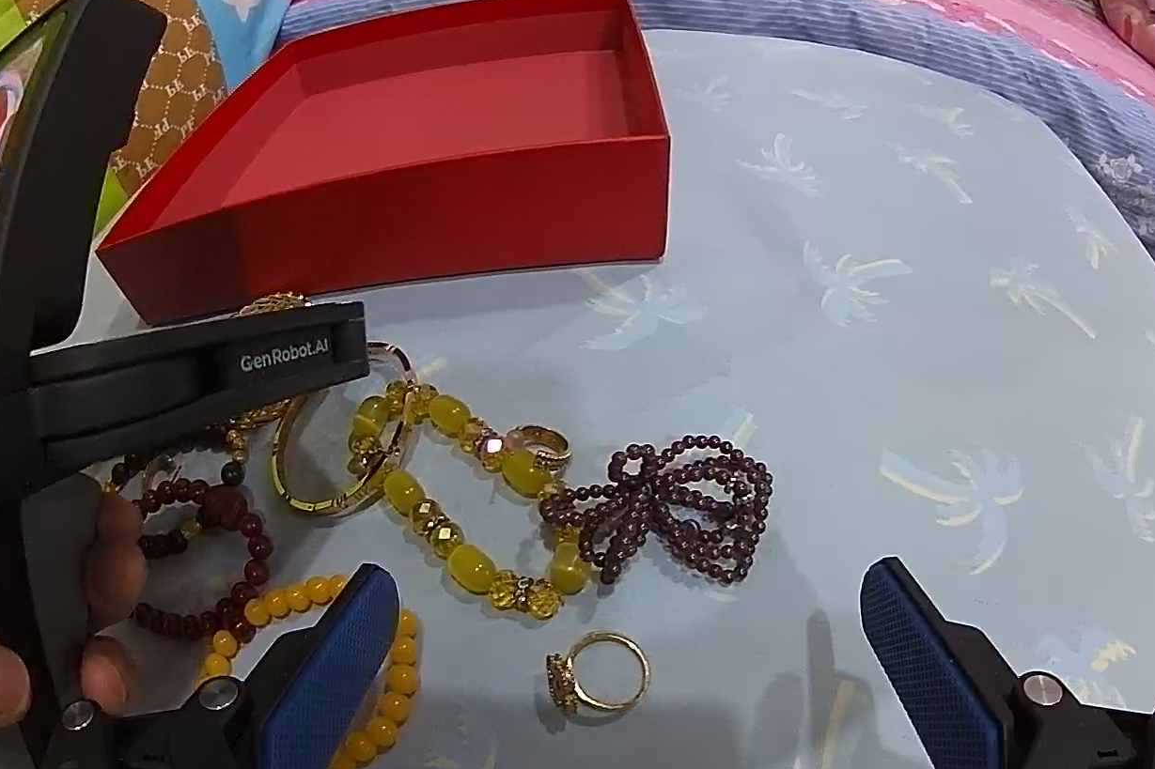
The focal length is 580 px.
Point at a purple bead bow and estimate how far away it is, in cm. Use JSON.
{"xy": [675, 502], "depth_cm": 15.1}
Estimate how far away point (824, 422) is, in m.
0.168
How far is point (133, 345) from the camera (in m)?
0.074
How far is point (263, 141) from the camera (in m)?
0.286
